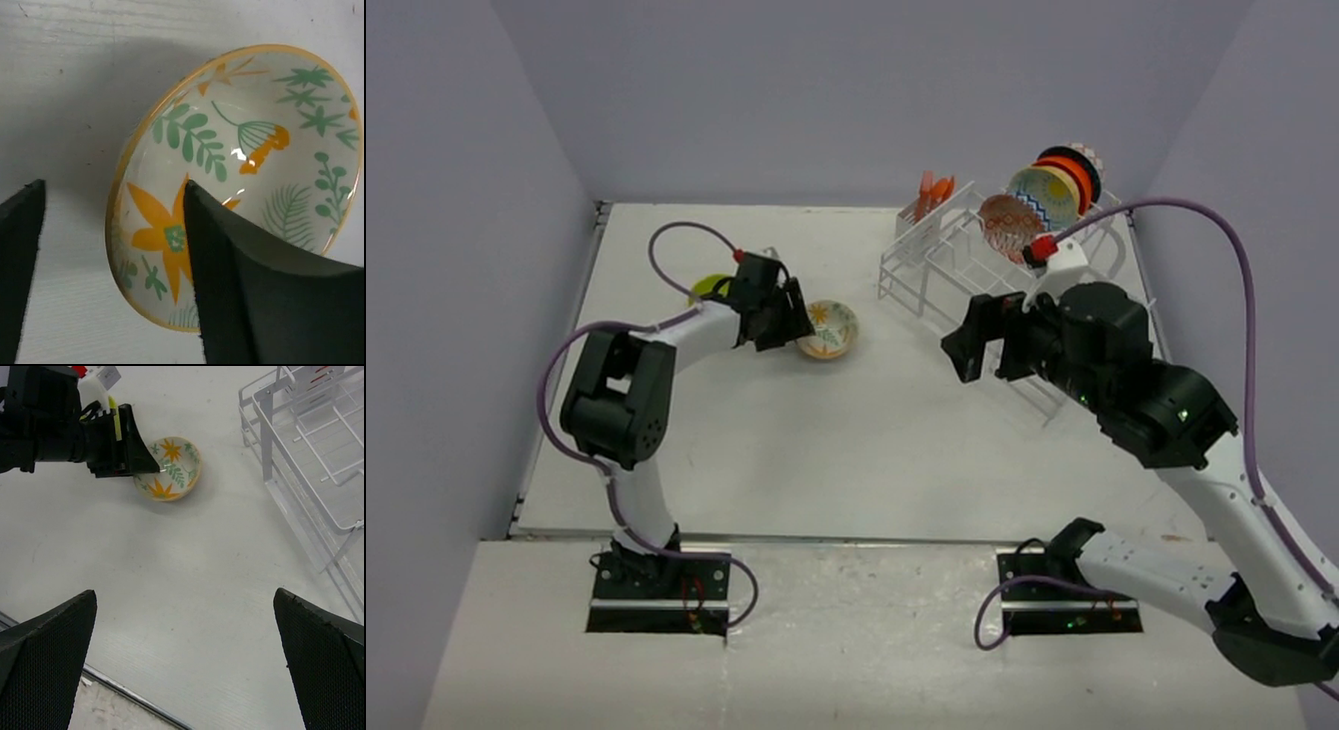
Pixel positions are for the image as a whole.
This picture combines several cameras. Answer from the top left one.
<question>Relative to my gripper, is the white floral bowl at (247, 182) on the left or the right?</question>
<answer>Right.</answer>
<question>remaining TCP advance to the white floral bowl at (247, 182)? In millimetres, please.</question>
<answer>32 mm.</answer>
